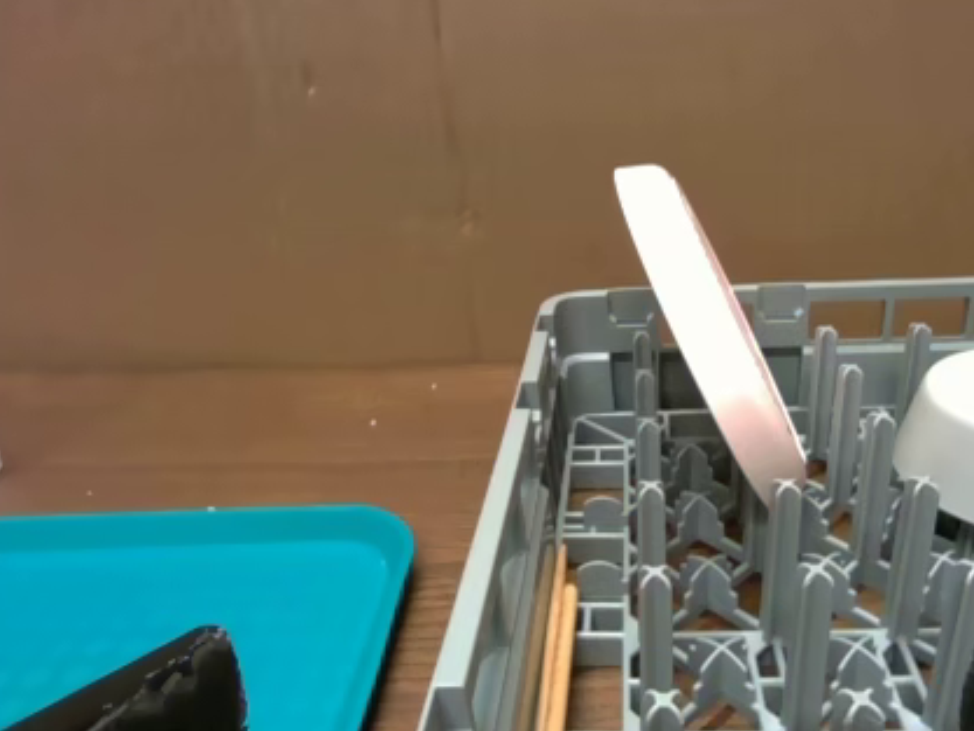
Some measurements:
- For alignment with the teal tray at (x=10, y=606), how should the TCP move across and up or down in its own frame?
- 305 mm left / 190 mm down.
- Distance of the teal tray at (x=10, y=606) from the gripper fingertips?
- 428 mm.
